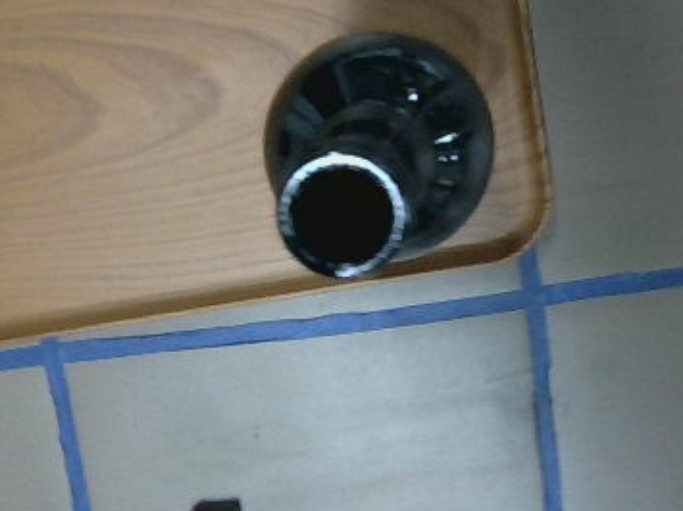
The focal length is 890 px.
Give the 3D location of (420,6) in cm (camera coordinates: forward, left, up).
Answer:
(40.7, -3.6, 11.6)

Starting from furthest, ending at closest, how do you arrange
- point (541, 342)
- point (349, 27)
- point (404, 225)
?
1. point (541, 342)
2. point (349, 27)
3. point (404, 225)

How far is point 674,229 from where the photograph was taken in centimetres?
42.2

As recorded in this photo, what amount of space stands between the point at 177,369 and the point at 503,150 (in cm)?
19.7

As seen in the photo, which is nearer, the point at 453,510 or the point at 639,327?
the point at 639,327

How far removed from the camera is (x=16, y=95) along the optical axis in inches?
17.26

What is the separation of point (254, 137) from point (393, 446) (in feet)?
0.57

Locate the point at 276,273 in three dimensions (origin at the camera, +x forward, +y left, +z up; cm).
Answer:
(44.6, 3.2, -0.9)

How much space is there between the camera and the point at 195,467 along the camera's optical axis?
478 mm

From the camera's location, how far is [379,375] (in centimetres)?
45.6

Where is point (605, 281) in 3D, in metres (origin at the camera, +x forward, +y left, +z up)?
(0.432, -0.130, -0.013)

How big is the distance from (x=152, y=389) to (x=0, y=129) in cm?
14.7

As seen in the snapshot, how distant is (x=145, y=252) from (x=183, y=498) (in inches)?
5.21

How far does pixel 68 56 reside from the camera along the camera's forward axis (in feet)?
1.42

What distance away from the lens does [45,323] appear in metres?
0.47

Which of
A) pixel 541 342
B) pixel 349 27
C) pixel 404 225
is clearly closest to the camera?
pixel 404 225

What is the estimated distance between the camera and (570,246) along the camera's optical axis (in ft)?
1.41

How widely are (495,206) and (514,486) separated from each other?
0.15m

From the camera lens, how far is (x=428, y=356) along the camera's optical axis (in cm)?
45.1

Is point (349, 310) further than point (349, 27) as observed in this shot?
Yes

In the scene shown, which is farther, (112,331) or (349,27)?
(112,331)

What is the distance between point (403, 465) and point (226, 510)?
0.33 meters

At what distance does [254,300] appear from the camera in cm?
45.0
